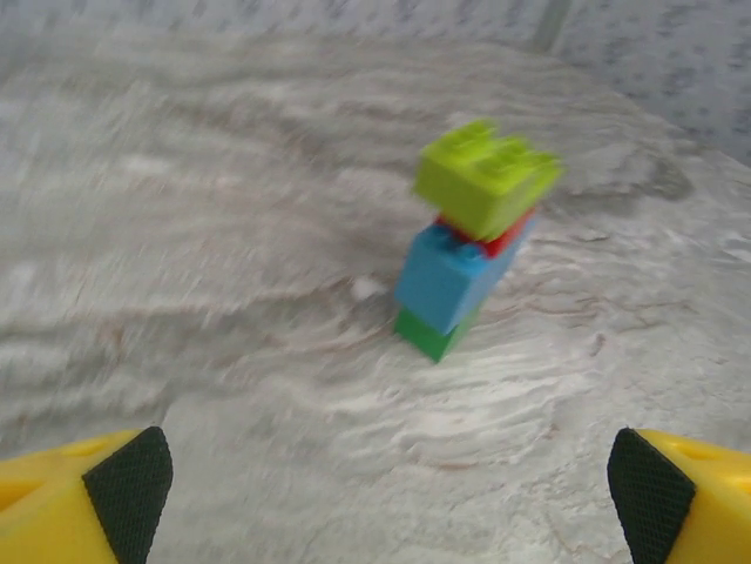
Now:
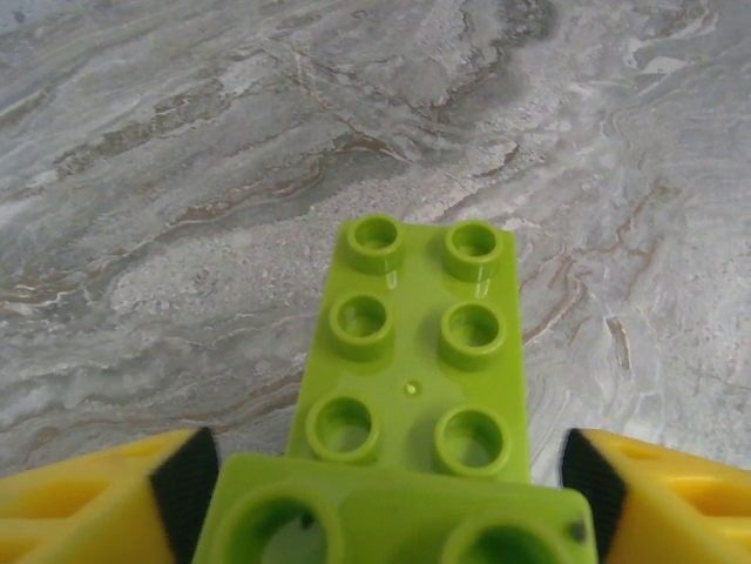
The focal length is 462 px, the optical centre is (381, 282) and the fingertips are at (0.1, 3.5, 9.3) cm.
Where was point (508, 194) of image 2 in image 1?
[583, 253]
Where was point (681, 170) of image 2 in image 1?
[707, 306]
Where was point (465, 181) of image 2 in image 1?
[560, 234]
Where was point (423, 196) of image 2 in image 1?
[530, 226]
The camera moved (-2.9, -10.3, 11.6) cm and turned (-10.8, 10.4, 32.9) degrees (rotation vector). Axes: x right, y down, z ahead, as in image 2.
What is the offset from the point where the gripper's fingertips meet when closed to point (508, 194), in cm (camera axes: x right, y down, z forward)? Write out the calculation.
In image 1: (583, 253)
Lens distortion: small
Without the rotation = (583, 253) rotated by (10.8, -10.4, -32.9) degrees = (430, 89)
Disparity in y = 89 - 194 = -105 px
Pixels from centre = 89 - 282 = -193 px
Depth = (focal length · move down - pixels from centre · move ahead) / disparity = (462 · (-10.3) - (-193) · 11.6) / (-105) = (-4758.6 - (-2238.8)) / (-105) = -2519.8 / (-105) = 24.0 cm
Right of the camera = (x - centre x) · depth / focal length = (508 - 381) · 24.0 / 462 = 6.6 cm
Down from the camera = (y - centre y) · depth / focal length = (194 - 282) · 24.0 / 462 = -4.6 cm
From the fingertips = (right, down, depth) - fingertips = (6.6, -4.6, 24.0) - (0.1, 3.5, 9.3) = (6.5, -8.1, 14.7) cm
Between the fingers? no
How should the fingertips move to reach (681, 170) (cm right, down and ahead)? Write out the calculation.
In image 1: (707, 306)
Lens distortion: small
Without the rotation = (707, 306) rotated by (10.8, -10.4, -32.9) degrees = (549, 76)
Disparity in x = 549 - 681 = -132 px
Pixels from centre = 549 - 381 = 168 px
Depth = (focal length · move right - pixels from centre · move ahead) / disparity = (462 · (-2.9) - 168 · 11.6) / (-132) = (-1339.8 - 1948.8) / (-132) = -3288.6 / (-132) = 24.9 cm
Right of the camera ≈ 16.4 cm
Down from the camera ≈ -6.1 cm
From the fingertips = (right, down, depth) - fingertips = (16.4, -6.1, 24.9) - (0.1, 3.5, 9.3) = (16.3, -9.6, 15.6) cm
Between the fingers? no
